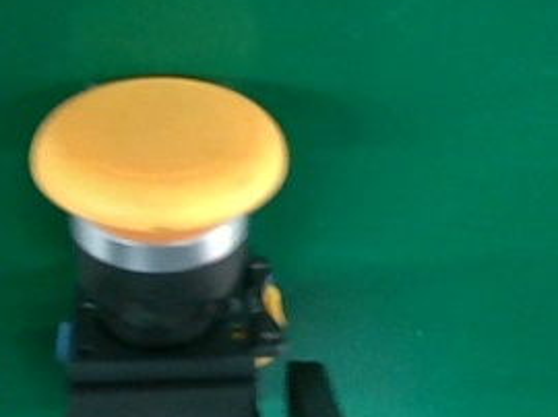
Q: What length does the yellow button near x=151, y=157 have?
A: 4.4 centimetres.
